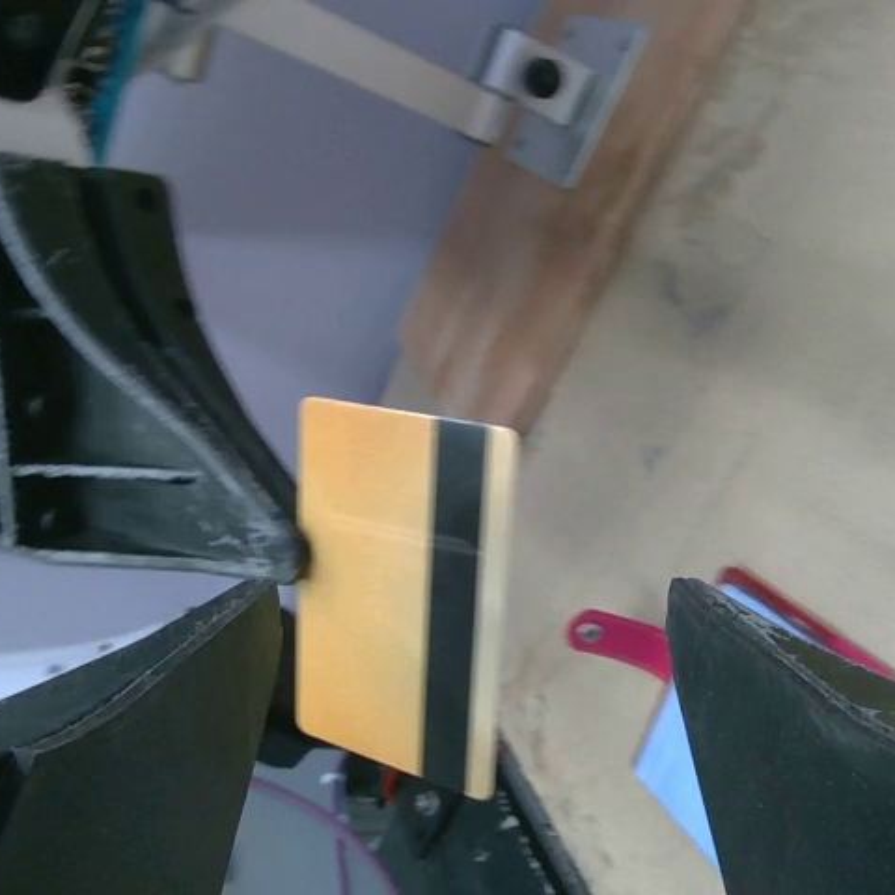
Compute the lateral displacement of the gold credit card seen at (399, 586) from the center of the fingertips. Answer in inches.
About 0.6in to the left.
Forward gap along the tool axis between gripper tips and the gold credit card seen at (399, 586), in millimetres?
Still 19mm.
